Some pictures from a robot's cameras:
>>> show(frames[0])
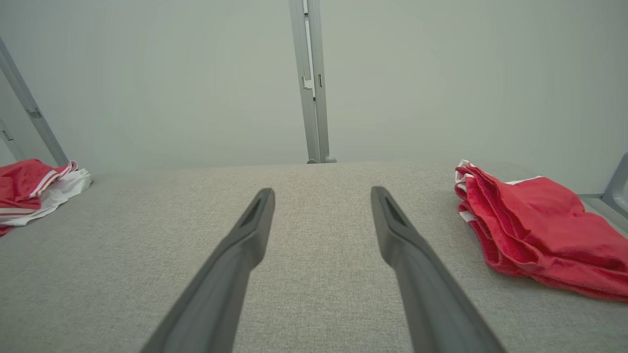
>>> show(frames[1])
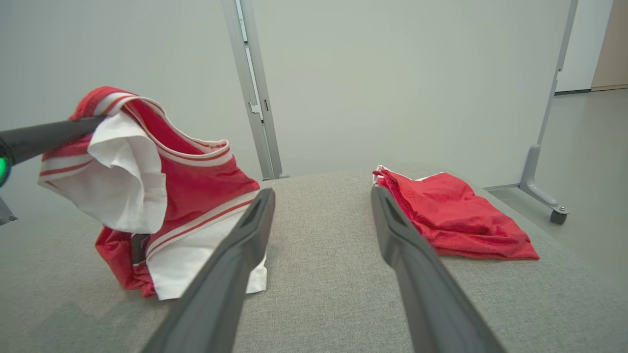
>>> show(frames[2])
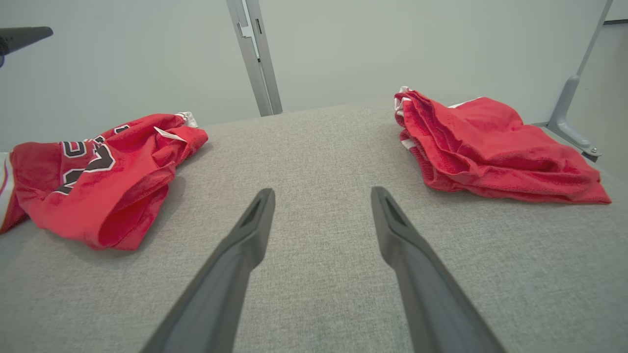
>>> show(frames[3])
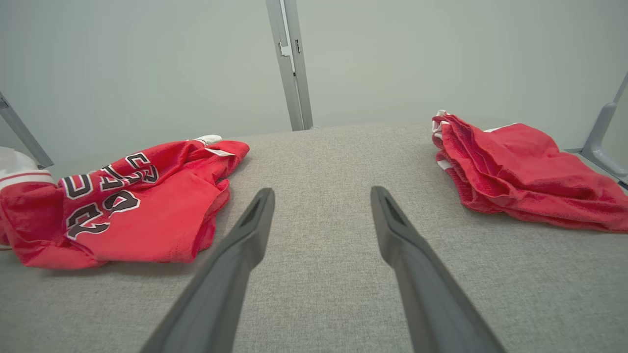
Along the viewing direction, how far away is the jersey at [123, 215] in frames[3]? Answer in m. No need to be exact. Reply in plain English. Close to 0.27m.
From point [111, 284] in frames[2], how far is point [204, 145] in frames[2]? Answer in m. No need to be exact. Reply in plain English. They're about 0.22m apart.
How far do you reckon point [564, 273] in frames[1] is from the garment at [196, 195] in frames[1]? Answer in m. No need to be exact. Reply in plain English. Looks like 0.42m.
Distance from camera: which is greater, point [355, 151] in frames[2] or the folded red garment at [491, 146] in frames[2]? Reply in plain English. Point [355, 151] in frames[2], it's more distant.
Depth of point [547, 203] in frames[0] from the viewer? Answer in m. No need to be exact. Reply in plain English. 0.26m.
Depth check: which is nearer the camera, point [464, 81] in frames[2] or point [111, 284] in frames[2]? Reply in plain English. It's point [111, 284] in frames[2].
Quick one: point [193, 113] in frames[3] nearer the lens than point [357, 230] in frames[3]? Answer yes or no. no
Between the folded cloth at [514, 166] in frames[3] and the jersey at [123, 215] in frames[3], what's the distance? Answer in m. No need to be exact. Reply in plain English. Best guess: 0.42m.
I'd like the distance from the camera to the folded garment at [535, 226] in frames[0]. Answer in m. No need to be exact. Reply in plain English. 0.21m or so.
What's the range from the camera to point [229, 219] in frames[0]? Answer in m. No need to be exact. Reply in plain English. Roughly 0.33m.
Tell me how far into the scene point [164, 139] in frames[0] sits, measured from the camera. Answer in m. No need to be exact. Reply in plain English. The camera is 0.85m from point [164, 139] in frames[0].
